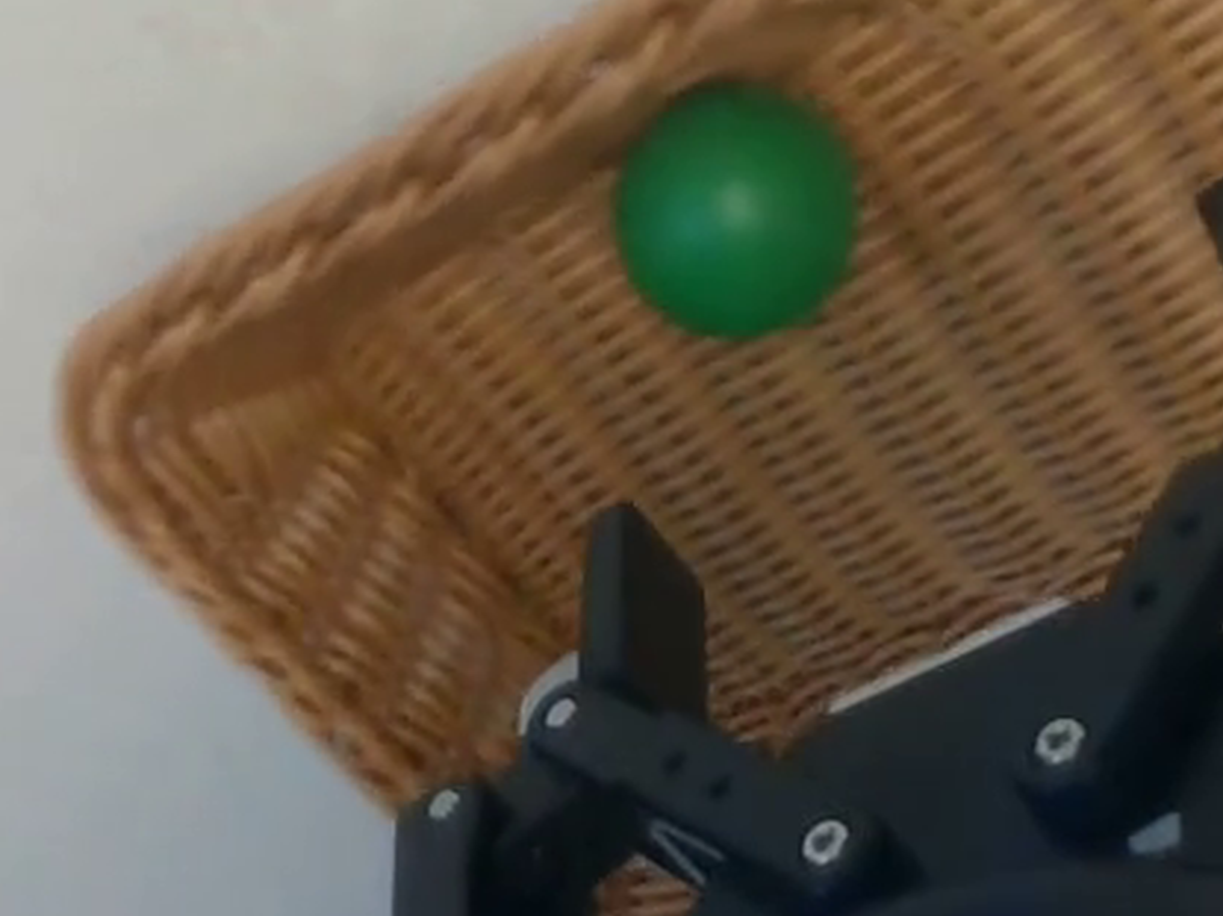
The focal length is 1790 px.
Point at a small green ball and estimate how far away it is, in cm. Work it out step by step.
Position in the image: (735, 204)
Edges: (735, 86), (735, 337)
Apparent size = 337 - 86 = 251 px
Real size: about 4.2 cm
Distance = focal length * real size / apparent size = 1790 * 4.2 / 251 = 30.0 cm
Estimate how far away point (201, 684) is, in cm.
45.8
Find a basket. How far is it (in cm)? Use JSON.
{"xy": [361, 422], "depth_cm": 38.2}
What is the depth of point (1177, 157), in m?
0.327
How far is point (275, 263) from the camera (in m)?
0.307
